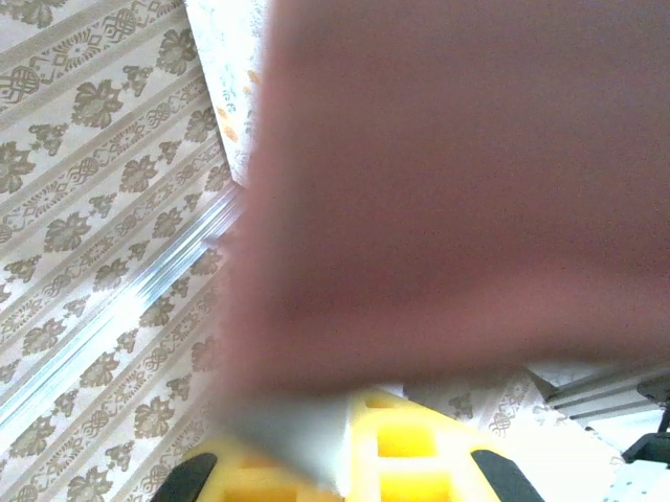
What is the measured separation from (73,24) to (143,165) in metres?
0.230

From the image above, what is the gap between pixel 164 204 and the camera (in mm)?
732

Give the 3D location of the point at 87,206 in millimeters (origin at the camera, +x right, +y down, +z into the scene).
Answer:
(-366, -64, 591)

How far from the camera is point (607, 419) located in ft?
2.121

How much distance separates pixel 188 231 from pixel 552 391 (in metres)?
0.739

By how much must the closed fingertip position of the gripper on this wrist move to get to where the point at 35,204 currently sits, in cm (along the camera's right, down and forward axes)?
(-39.1, -9.5, 42.7)

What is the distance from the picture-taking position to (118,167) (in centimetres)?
60.2

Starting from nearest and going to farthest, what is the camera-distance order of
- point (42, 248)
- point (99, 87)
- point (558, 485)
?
point (99, 87) < point (42, 248) < point (558, 485)

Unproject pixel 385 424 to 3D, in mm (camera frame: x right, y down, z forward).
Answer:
(8, 31, 72)

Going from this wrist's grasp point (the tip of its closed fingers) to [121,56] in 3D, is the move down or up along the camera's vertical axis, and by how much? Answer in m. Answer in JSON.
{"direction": "up", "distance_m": 0.280}

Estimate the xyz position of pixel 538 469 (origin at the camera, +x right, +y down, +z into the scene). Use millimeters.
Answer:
(338, 368, 681)

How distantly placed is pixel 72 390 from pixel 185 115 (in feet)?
1.684

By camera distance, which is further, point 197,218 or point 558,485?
point 197,218

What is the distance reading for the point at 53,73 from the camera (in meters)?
0.454

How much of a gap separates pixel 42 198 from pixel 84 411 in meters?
0.385

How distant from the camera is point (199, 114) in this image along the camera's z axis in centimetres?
67.8

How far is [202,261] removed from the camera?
835mm

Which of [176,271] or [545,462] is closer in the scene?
[545,462]

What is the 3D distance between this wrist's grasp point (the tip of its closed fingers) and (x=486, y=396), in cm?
73.0

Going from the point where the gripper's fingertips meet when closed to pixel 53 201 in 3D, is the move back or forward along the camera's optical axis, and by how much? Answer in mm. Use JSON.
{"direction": "forward", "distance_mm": 448}

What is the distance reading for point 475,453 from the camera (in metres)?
0.062

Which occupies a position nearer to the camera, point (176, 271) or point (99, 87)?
point (99, 87)

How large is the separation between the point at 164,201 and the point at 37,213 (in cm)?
21.8

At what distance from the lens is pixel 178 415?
0.697 metres

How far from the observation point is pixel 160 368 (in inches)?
28.82

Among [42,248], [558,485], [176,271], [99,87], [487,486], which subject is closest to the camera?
[487,486]

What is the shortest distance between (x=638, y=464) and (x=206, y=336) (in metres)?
0.655
